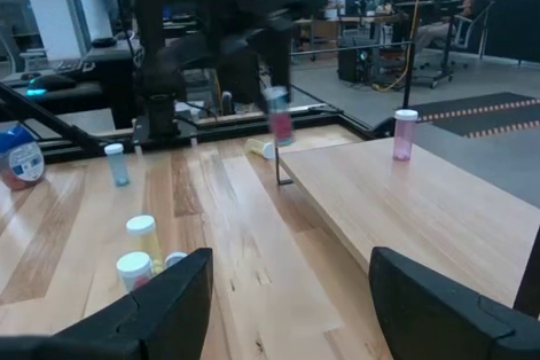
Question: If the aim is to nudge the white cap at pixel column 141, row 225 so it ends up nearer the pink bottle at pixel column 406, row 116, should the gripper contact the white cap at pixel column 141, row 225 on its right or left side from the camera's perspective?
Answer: left

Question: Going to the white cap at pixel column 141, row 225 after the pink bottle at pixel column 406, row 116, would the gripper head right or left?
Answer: left

